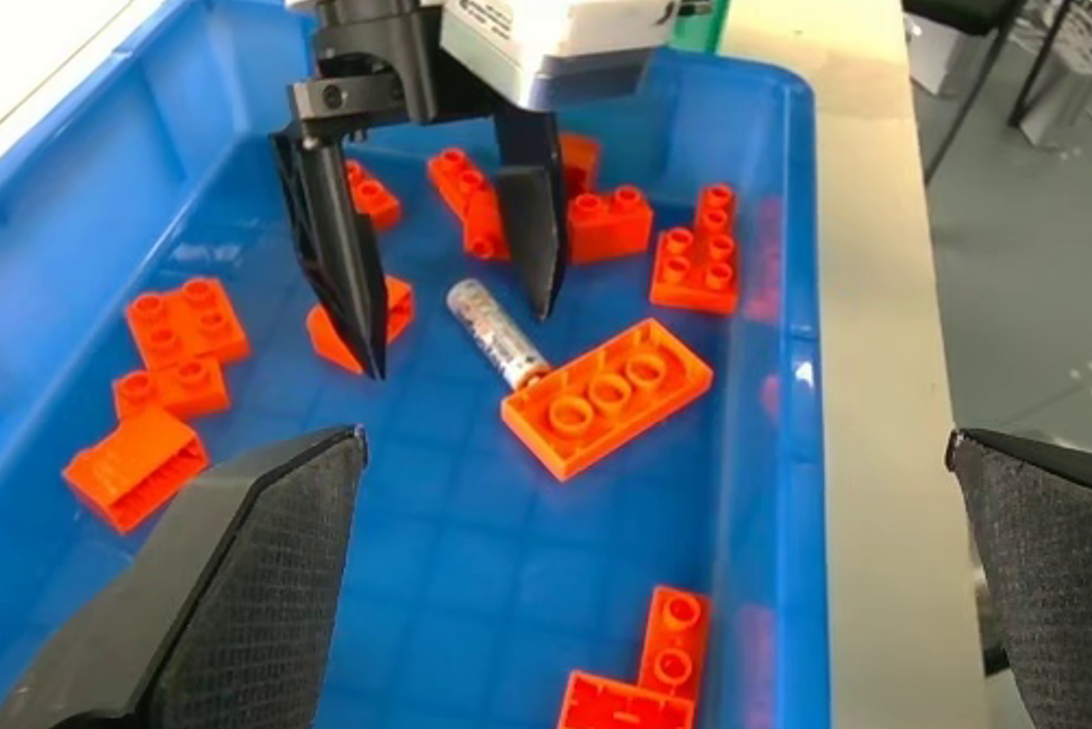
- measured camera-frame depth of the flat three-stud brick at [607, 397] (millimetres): 255
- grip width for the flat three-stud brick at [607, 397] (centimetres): 3.0
